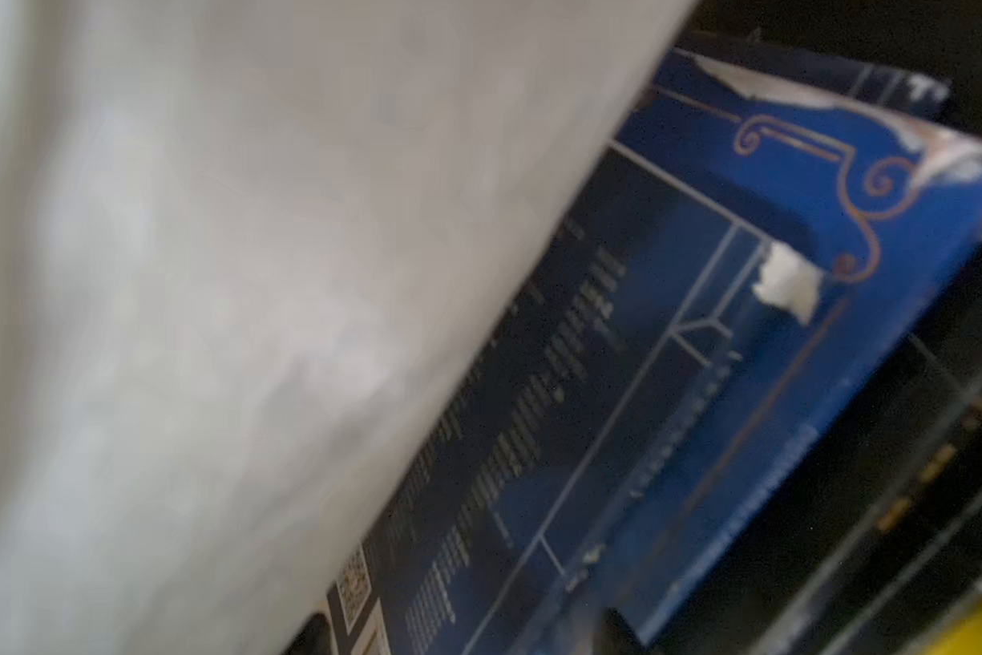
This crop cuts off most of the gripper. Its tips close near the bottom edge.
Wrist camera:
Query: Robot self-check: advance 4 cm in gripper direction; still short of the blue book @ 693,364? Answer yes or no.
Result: no
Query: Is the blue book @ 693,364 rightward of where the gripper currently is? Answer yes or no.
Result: yes
